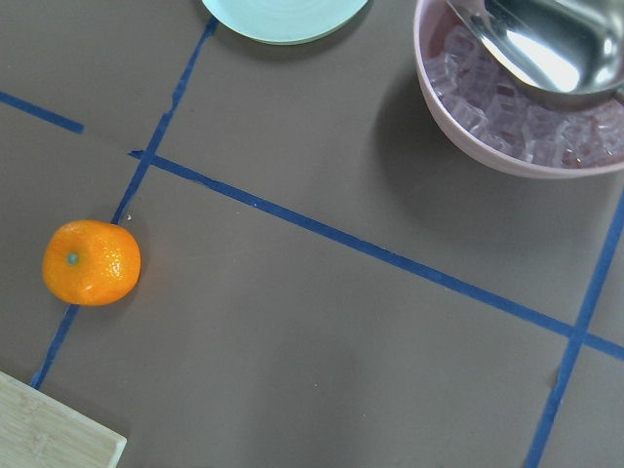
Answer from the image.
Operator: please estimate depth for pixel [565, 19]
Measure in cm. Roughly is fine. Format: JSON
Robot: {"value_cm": 31}
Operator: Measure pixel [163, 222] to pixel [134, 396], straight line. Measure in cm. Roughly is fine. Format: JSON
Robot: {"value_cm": 15}
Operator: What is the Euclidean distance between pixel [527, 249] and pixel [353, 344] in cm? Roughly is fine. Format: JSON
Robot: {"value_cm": 17}
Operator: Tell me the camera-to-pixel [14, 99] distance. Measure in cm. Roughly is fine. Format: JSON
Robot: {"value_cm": 44}
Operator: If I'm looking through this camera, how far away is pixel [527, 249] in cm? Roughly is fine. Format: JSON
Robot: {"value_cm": 38}
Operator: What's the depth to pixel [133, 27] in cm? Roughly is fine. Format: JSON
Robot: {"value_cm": 44}
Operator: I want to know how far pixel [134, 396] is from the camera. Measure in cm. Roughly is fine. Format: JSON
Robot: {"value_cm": 39}
